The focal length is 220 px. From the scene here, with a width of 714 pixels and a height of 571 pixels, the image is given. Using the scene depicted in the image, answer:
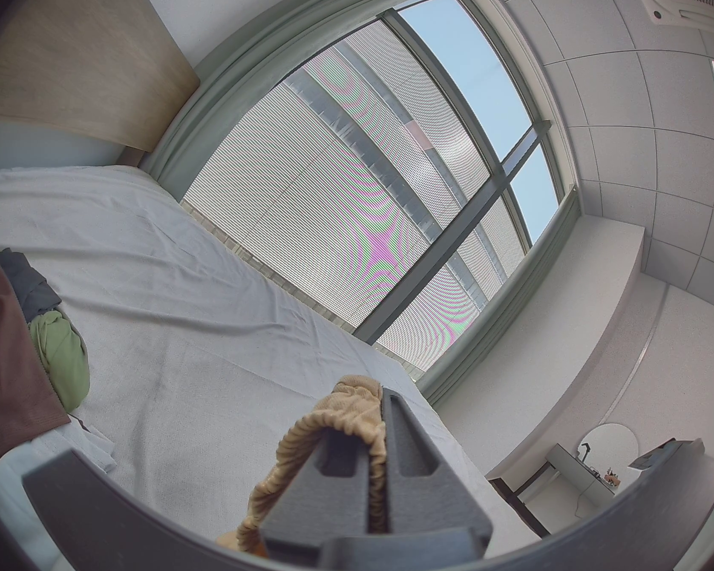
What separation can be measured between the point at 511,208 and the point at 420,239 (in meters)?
0.918

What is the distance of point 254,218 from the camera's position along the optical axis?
105.4 centimetres

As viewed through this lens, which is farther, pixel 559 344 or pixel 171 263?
pixel 559 344

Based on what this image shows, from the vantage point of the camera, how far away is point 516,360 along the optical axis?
160.2 cm

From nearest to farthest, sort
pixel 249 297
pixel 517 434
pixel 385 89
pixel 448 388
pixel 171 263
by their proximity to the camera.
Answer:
1. pixel 171 263
2. pixel 249 297
3. pixel 385 89
4. pixel 517 434
5. pixel 448 388

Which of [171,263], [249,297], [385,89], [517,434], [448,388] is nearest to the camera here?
[171,263]

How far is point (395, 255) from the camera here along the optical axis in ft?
4.702

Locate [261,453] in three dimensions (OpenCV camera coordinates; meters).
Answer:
(-0.167, 0.289, 0.310)

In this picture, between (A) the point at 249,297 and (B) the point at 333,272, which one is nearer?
(A) the point at 249,297

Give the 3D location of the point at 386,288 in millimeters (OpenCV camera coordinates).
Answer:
(202, 24, 1504)

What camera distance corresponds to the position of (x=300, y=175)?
106.0 centimetres

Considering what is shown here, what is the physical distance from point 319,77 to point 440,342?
200.2 cm

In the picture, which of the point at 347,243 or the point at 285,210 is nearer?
the point at 285,210

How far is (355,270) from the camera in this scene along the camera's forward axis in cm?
137.1

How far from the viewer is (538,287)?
178.2cm

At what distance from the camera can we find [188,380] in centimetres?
31.7

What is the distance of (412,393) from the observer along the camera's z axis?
1.189 meters

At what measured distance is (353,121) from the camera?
103.5 cm

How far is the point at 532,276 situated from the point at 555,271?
0.397m

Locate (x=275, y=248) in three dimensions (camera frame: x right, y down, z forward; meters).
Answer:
(-0.438, -0.199, 1.145)

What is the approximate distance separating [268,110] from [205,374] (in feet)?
3.858

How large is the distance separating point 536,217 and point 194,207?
272.6 cm

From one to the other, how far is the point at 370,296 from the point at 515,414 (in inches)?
59.31
